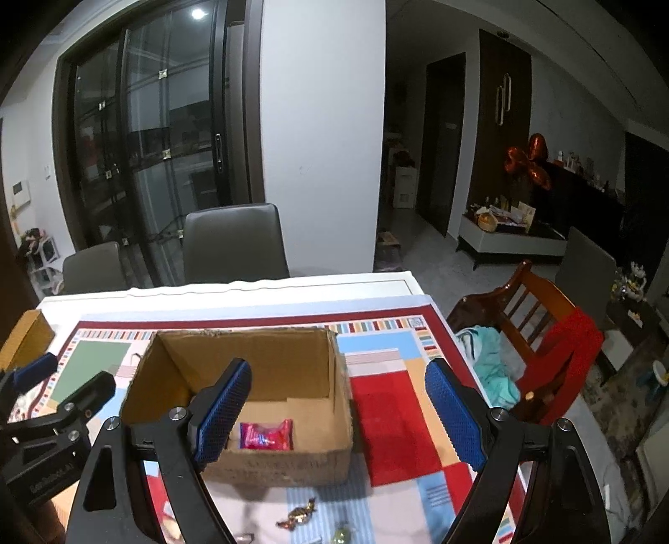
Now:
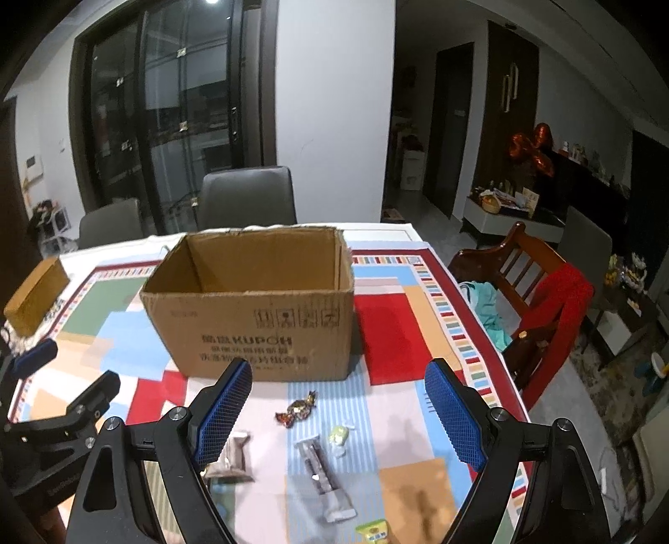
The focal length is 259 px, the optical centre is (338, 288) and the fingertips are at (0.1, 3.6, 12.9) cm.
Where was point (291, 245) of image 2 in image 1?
[276, 348]
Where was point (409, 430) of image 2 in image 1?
[411, 529]
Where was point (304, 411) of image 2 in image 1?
[305, 518]
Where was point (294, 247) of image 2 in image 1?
[280, 349]
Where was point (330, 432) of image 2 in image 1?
[332, 535]
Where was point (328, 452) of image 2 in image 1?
out of view
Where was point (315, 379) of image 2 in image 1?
[314, 485]
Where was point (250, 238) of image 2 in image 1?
[230, 339]
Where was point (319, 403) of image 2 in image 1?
[319, 507]
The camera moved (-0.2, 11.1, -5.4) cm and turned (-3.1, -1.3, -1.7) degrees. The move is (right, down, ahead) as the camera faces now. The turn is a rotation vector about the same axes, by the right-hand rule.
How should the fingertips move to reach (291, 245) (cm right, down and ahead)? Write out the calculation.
In image 1: (276, 348)
Lens distortion: small
Corrected for the turn = (276, 348) rotated by (3.1, 1.3, 1.7) degrees = (281, 331)
Shift in y = 331 − 245 = 86 px
Pixels from centre = 331 − 288 = 43 px
Depth = (focal length × move down − pixels from centre × move ahead) / shift = (259 × 11.1 − 43 × (-5.4)) / 86 = (2874.9 − (-232.2)) / 86 = 3107.1 / 86 = 36.1 cm
Right of the camera ≈ -6.7 cm
Down from the camera ≈ -6.0 cm
Offset = (right, down, depth) − fingertips = (-6.7, -6.0, 36.1) − (0.1, 3.6, 12.9) = (-6.8, -9.6, 23.2) cm
Between the fingers? no
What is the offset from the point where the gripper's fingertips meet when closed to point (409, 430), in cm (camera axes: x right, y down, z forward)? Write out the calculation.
In image 1: (411, 529)
Lens distortion: too large to triangulate
Estimated depth ≈ 26.9 cm
Right of the camera ≈ 8.6 cm
Down from the camera ≈ 17.2 cm
Offset = (right, down, depth) − fingertips = (8.6, 17.2, 26.9) − (0.1, 3.6, 12.9) = (8.5, 13.6, 14.0) cm
Between the fingers? no
